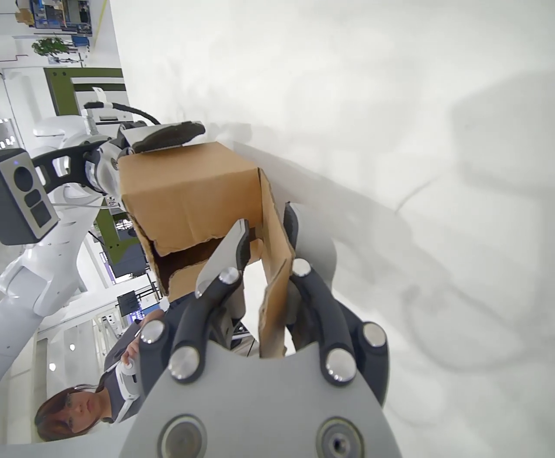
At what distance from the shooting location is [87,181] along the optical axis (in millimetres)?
230

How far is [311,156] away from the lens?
136 millimetres

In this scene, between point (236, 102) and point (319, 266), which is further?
point (236, 102)

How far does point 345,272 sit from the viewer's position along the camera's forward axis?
0.144 meters

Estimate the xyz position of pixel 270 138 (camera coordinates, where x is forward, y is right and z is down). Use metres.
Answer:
(0.161, 0.000, -0.064)

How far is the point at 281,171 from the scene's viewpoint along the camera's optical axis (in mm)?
163

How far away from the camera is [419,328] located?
0.111m

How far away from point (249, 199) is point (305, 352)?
101 mm

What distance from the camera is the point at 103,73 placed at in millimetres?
615

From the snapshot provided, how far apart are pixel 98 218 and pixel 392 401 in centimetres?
95.2

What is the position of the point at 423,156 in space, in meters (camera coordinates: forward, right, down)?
(0.087, 0.069, -0.028)

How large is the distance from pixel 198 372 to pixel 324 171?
120 mm

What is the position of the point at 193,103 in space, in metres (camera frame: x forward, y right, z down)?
(0.240, -0.090, -0.139)

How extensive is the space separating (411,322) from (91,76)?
3.128 feet

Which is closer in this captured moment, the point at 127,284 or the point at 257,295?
the point at 257,295

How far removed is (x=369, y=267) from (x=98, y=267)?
21.194 ft

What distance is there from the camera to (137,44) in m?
0.326

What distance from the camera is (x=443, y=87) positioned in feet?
0.241

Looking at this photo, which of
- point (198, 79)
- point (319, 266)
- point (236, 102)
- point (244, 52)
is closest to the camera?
point (319, 266)

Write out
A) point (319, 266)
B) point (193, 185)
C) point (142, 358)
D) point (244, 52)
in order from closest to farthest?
point (142, 358), point (319, 266), point (193, 185), point (244, 52)

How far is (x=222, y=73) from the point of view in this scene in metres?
0.181

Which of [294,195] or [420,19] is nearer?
[420,19]

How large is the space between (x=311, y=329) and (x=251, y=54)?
18.1 centimetres
